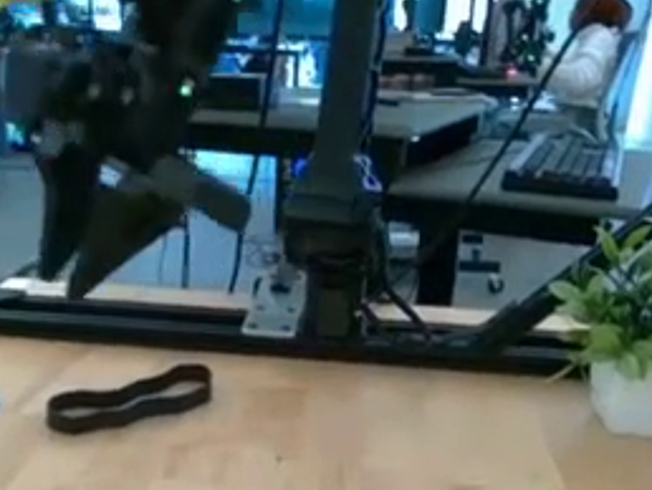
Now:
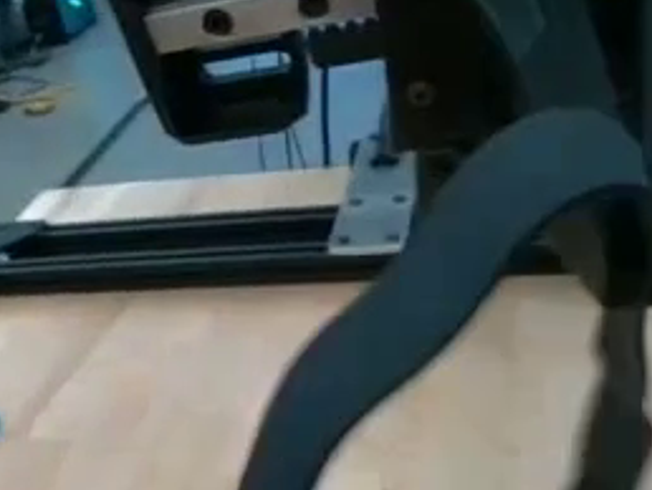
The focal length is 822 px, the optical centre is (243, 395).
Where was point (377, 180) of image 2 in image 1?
[275, 298]
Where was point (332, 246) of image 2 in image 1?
[244, 329]
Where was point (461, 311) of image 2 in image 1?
moved
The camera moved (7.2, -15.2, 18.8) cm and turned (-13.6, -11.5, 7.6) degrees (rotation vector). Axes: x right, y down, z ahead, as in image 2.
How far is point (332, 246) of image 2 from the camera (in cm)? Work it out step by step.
Match in image 1: (244, 329)
Lens distortion: small
With the camera's turn undone = (244, 329) rotated by (13.6, 11.5, -7.6) degrees = (393, 110)
Parallax in y = 110 - 246 = -136 px
Pixels from centre = 110 - 395 = -285 px
Depth = (focal length * move down - pixels from centre * move ahead) / parallax = (822 * (-15.2) - (-285) * 18.8) / (-136) = (-12494.4 - (-5358)) / (-136) = -7136.4 / (-136) = 52.5 cm
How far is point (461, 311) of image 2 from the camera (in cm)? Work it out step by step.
Match in image 1: it moved, so can't triangulate
Estimated depth ~ 8.9 cm
